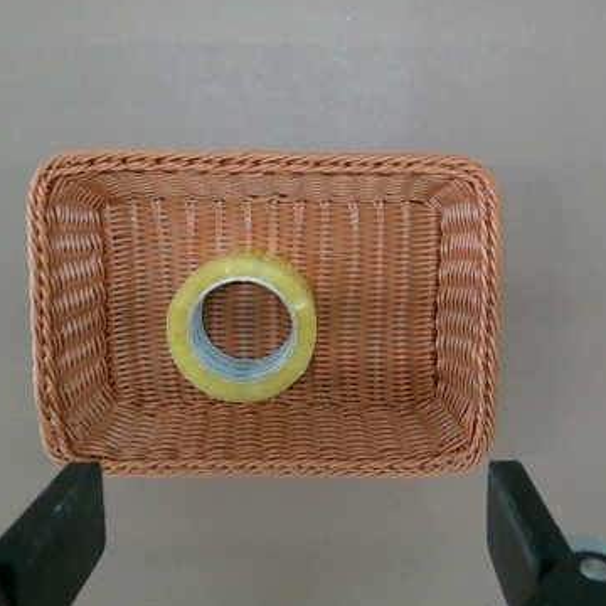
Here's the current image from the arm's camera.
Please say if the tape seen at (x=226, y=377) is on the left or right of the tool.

In the photo, the tape seen at (x=226, y=377) is found to the left of the gripper.

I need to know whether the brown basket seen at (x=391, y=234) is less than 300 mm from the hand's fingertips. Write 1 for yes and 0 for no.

0

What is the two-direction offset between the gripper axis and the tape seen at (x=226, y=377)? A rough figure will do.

The alignment correction needed for the tape seen at (x=226, y=377) in the gripper frame is 76 mm left and 80 mm down.

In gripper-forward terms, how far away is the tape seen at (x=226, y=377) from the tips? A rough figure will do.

Along the gripper's pointing direction, the tape seen at (x=226, y=377) lies ahead of the fingertips by 328 mm.

